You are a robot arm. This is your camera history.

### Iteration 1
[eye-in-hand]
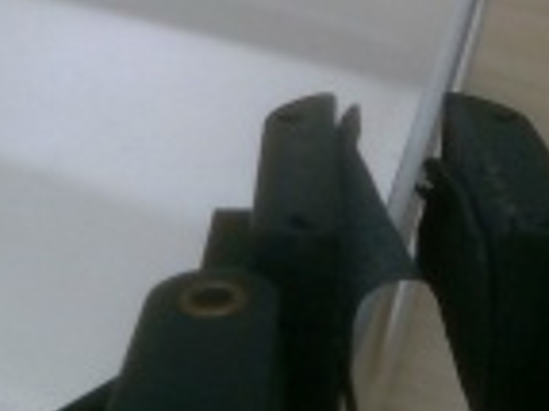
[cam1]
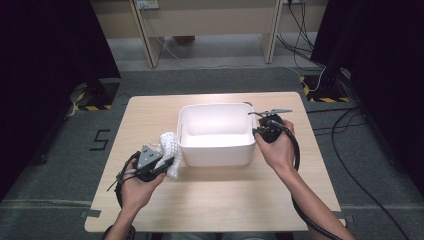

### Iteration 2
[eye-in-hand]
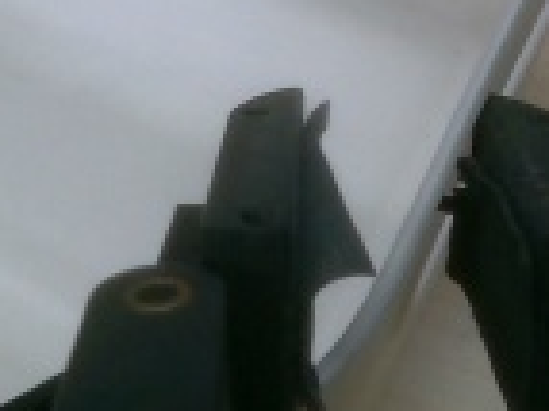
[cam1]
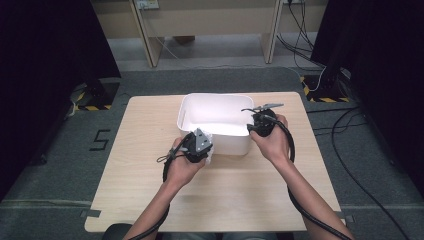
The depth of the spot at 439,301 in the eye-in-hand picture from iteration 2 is 24 cm.
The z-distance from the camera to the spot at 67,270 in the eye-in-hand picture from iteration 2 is 25 cm.
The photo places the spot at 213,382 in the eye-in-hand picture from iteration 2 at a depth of 6 cm.
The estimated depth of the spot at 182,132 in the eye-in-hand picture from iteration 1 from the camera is 27 cm.
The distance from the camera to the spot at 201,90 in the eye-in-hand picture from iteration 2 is 26 cm.
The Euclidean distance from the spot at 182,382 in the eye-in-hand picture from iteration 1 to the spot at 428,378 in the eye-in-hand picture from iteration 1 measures 18 cm.
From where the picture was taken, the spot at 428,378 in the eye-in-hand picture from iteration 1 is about 23 cm away.
